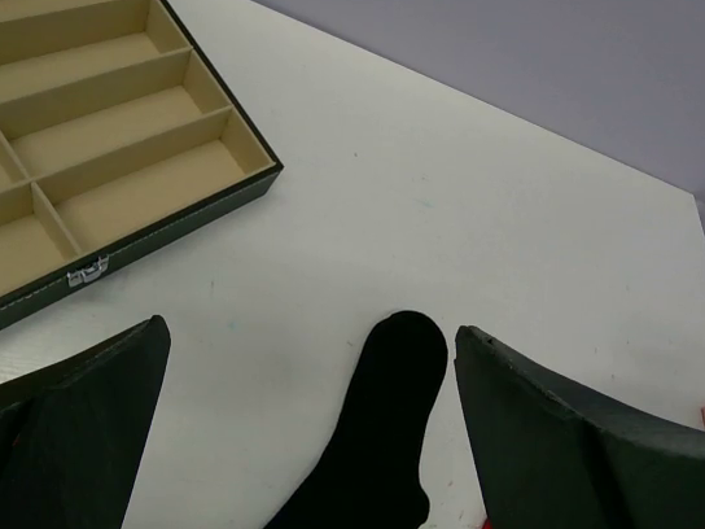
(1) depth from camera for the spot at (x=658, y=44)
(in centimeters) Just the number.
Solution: 56.2
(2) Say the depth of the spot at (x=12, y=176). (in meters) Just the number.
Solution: 0.334
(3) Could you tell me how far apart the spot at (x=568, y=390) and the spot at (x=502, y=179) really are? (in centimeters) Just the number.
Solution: 54.6
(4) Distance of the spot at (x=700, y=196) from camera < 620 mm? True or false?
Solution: false
